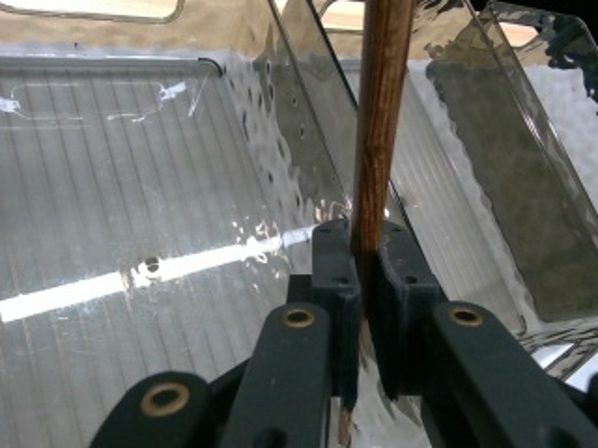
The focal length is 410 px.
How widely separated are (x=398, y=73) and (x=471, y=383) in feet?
0.159

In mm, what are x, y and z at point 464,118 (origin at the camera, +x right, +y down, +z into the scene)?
(142, -90, 338)

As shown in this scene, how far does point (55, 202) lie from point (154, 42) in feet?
0.364

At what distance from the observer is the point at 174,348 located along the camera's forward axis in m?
0.202

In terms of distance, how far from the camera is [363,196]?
8.1 cm

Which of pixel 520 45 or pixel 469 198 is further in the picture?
pixel 520 45

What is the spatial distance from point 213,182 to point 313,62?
3.49 inches

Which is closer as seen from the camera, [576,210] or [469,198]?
[576,210]

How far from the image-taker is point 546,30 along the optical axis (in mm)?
389

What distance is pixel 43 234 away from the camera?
19.7cm

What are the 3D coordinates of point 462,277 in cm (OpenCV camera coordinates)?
(12.5, 4.1, 30.2)

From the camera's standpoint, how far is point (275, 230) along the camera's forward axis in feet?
0.812

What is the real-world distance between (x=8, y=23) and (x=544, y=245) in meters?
0.358

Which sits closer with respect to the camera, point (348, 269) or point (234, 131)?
point (348, 269)

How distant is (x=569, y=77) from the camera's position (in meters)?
0.404

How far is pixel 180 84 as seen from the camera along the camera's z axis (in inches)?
10.13

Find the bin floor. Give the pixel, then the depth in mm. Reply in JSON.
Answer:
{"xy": [98, 213], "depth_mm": 210}

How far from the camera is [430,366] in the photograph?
0.243ft
